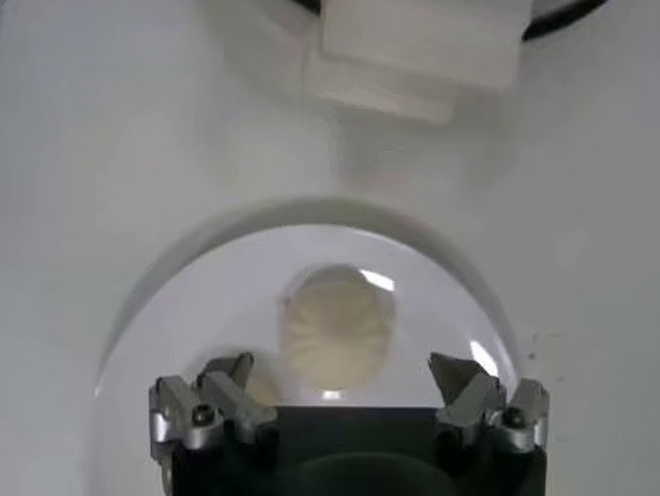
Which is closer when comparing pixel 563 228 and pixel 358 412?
pixel 358 412

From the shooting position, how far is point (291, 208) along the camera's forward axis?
1.117ft

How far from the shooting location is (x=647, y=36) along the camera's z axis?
390mm

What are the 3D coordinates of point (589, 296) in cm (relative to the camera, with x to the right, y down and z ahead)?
(20.2, 3.7, 36.8)

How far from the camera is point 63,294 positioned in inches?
12.41

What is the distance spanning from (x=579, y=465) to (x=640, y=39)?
0.34 meters

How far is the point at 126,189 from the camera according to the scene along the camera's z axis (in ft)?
1.07

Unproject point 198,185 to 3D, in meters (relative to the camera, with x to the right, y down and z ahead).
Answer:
(-0.094, -0.044, 0.332)

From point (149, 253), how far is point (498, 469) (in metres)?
0.26

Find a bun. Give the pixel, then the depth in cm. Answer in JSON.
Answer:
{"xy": [341, 328], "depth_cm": 33.5}

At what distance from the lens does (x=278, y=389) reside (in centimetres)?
32.8

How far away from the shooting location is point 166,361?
0.31 m

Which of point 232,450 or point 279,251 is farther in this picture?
point 279,251

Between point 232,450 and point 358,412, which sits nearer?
point 232,450

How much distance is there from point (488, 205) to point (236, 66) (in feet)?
0.71

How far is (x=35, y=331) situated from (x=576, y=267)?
399 millimetres

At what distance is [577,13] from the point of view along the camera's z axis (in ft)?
1.19

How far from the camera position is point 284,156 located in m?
0.34
